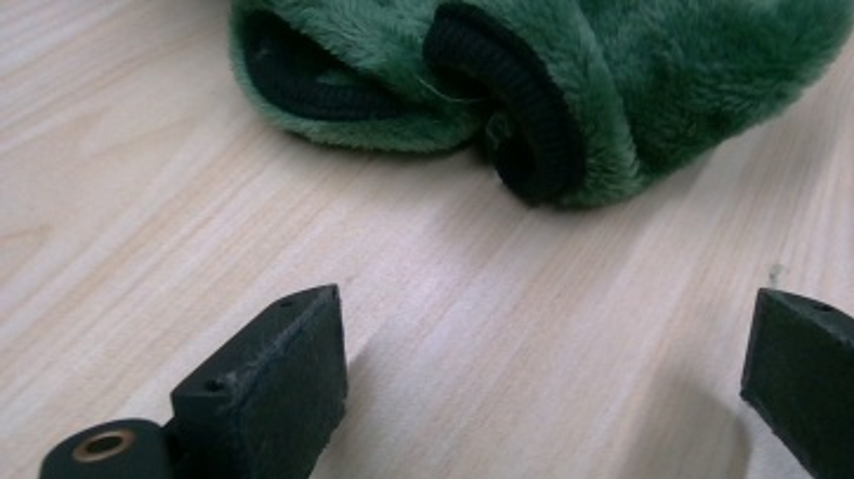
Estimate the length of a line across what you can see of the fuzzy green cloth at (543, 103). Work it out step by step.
Physical span ≈ 12.2 cm
Edge pixels: (258, 103), (786, 103)
Span in the image = 786 − 258 = 528 px
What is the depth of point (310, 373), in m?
0.075
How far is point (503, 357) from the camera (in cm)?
10.9
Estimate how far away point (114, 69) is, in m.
0.144
